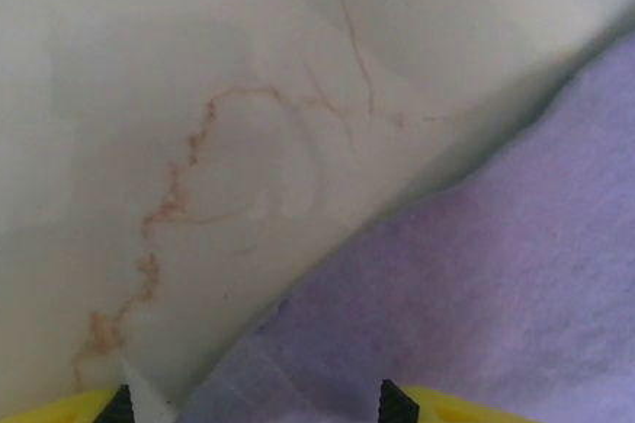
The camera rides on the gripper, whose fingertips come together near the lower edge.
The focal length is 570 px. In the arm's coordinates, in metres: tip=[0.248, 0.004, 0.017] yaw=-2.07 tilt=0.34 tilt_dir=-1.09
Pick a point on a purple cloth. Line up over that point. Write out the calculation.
Purple cloth: pixel (541, 291)
Where the gripper would land: (254, 411)
Gap right in the picture ~ 0.051 m
Gap up in the picture ~ 0.017 m
Picture right, in the arm's axes = (cos(yaw), sin(yaw)) = (cos(-2.07), sin(-2.07)) = (-0.479, -0.878)
Picture up, in the arm's axes = (-sin(yaw), cos(yaw)) = (0.878, -0.479)
Move = gap right * picture right + gap up * picture up = 0.051 * (-0.479, -0.878) + 0.017 * (0.878, -0.479) = (-0.010, -0.053) m
Target = tip + move = (0.248, 0.004) + (-0.010, -0.053) = (0.238, -0.049) m
Length of the move = sqrt((-0.010)**2 + (-0.053)**2) = 0.054 m
Already lined up (within 0.02 m)? 0.054 >= 0.02, so no
